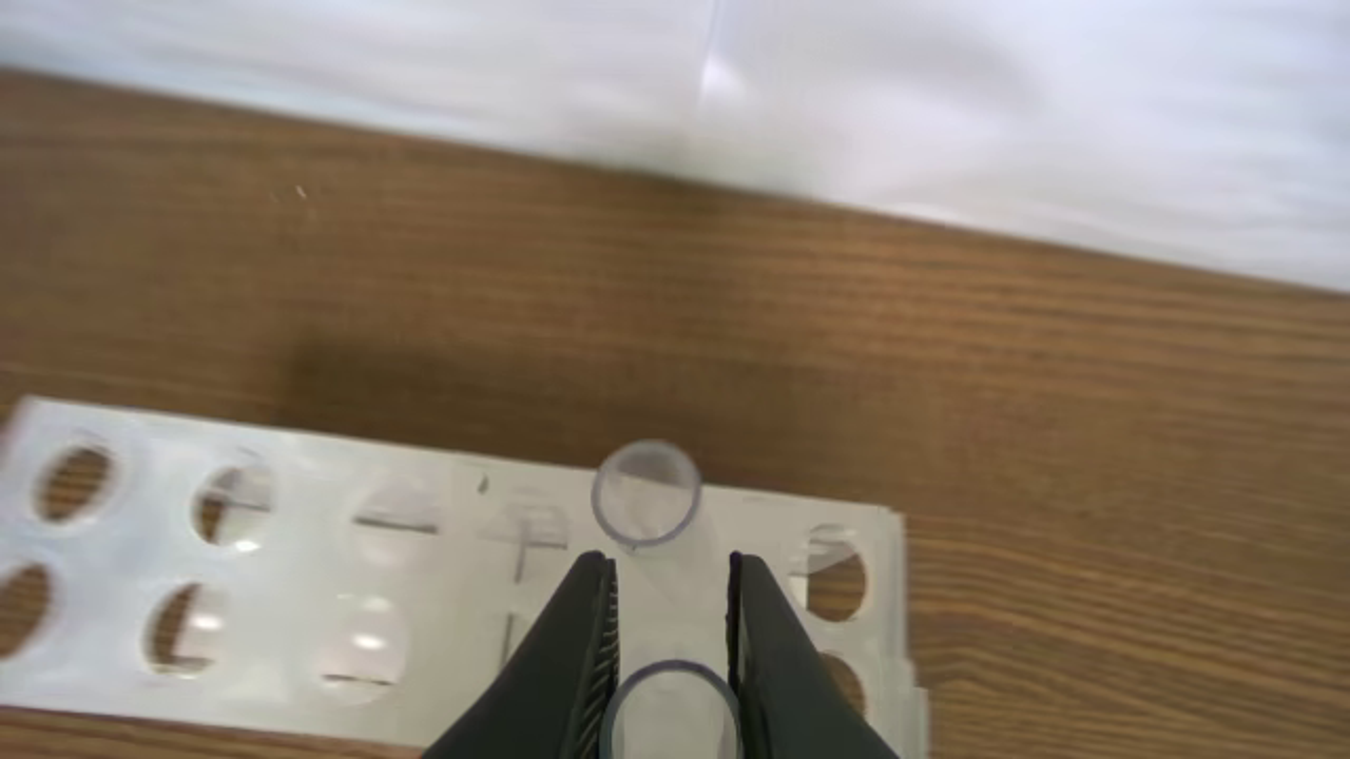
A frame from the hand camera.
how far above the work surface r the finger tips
About 12.9 centimetres.
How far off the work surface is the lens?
About 23.2 centimetres.
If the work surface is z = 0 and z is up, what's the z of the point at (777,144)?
About 2.6 centimetres.
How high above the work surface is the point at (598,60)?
About 5.0 centimetres.
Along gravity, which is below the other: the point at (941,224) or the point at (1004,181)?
The point at (941,224).
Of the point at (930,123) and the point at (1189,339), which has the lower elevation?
The point at (1189,339).
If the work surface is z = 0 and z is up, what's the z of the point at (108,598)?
About 6.6 centimetres.
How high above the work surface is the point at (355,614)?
About 6.2 centimetres.
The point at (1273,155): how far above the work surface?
About 6.1 centimetres.
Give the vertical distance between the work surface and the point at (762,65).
About 6.0 centimetres.
